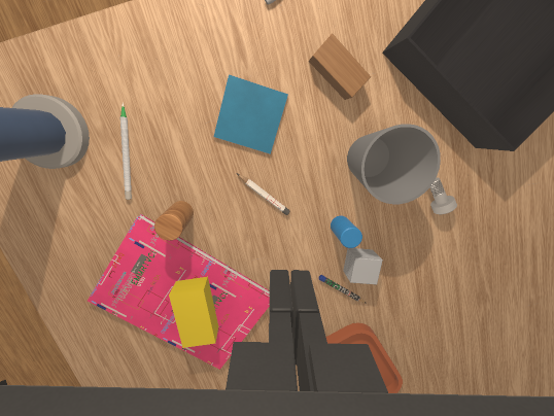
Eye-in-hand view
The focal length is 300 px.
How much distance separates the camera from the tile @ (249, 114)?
roughly 394 millimetres
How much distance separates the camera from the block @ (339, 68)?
roughly 364 millimetres
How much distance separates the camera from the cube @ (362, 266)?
roughly 425 millimetres
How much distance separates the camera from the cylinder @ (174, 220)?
roughly 356 millimetres
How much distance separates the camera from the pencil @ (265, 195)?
roughly 420 millimetres
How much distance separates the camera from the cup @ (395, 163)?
roughly 408 millimetres
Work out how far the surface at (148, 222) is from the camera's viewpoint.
roughly 414 millimetres
